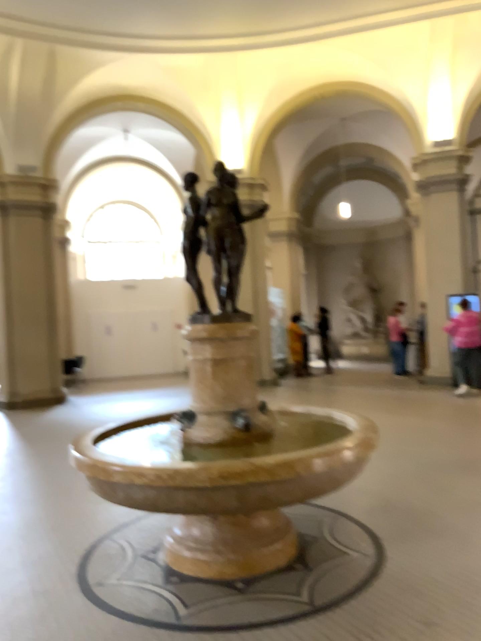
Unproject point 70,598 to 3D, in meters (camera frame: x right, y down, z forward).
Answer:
(-0.96, 1.57, 3.04)

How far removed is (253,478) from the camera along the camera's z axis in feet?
8.82

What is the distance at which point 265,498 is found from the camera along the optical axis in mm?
2721

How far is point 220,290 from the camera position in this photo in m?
3.58

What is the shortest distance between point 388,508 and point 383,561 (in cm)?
90

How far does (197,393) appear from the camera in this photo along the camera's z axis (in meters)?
3.48

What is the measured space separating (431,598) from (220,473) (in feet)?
4.28

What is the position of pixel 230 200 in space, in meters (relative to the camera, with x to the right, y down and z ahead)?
(-0.07, -0.76, 3.47)

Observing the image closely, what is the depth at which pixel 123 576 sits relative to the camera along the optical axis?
3.26m

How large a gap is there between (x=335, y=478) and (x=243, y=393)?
87cm

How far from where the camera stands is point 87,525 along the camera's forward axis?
410 cm

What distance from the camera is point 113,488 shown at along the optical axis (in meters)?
2.91

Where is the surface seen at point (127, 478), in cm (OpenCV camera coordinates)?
(-59, 82, 279)

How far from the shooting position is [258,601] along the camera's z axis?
2.89m

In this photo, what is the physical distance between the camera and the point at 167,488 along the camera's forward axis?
2.71 metres

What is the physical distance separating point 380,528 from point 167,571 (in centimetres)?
149

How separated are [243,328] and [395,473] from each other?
237 cm
